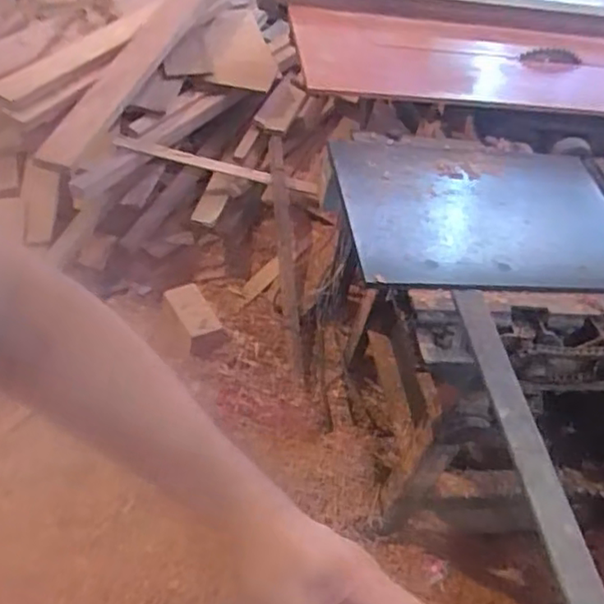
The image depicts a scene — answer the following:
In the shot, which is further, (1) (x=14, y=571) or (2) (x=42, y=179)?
(2) (x=42, y=179)

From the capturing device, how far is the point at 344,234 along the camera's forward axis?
1.65 metres

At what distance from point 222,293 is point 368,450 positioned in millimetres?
742

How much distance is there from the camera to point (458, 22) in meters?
1.45

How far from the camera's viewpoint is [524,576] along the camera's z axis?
150.8 cm

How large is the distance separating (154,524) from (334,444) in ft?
1.50

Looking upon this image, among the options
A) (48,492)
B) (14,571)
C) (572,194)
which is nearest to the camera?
(572,194)

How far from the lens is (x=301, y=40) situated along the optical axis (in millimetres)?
1252

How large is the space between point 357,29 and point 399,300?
0.58 m

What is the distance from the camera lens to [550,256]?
1.05 m

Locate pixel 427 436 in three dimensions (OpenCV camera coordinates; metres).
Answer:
(0.239, 0.259, 1.226)

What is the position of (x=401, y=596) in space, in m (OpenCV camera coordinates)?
(0.061, 0.180, 0.382)

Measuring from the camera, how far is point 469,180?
3.827 ft

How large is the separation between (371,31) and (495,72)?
26.3cm

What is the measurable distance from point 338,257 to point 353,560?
1348 millimetres

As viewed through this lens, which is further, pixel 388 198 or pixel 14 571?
pixel 14 571

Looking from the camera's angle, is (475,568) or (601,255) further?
(475,568)

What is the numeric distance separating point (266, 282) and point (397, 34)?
0.81m

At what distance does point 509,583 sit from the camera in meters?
1.49

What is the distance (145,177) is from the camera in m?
1.99

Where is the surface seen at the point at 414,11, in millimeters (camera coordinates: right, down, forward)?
(229, -587, 1419)

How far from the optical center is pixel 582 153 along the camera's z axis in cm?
130.2

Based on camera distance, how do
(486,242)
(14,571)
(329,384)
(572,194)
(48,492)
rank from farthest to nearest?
(329,384) > (48,492) > (14,571) > (572,194) > (486,242)
